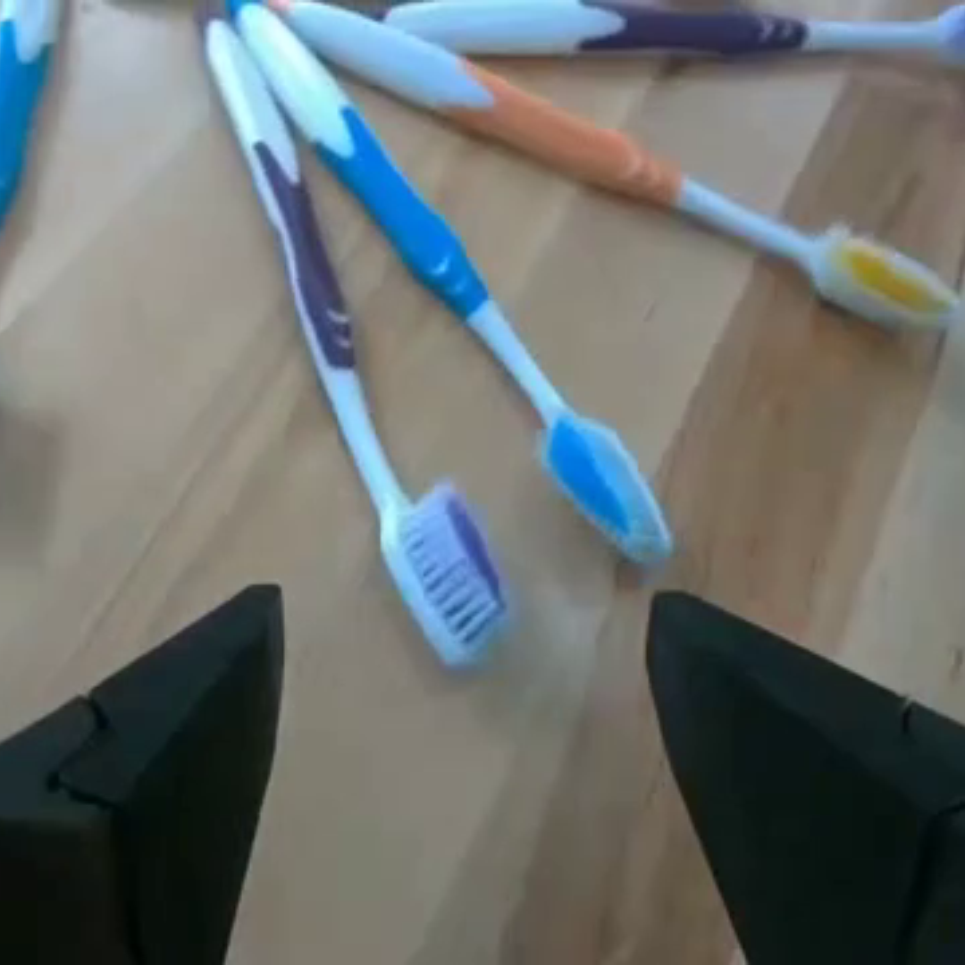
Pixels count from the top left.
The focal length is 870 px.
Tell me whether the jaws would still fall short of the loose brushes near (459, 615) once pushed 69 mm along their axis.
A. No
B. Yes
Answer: A. No
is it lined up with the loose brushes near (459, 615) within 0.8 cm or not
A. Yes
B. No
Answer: B. No
